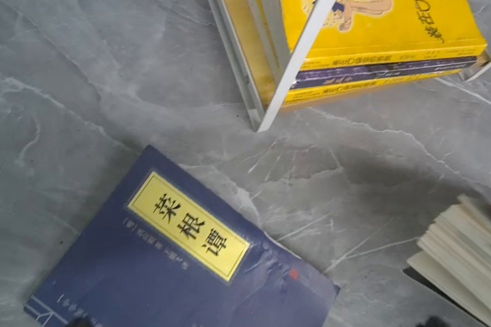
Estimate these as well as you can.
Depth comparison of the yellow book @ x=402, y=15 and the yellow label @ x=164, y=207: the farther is the yellow book.
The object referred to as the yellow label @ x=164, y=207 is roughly 9.2 centimetres long.
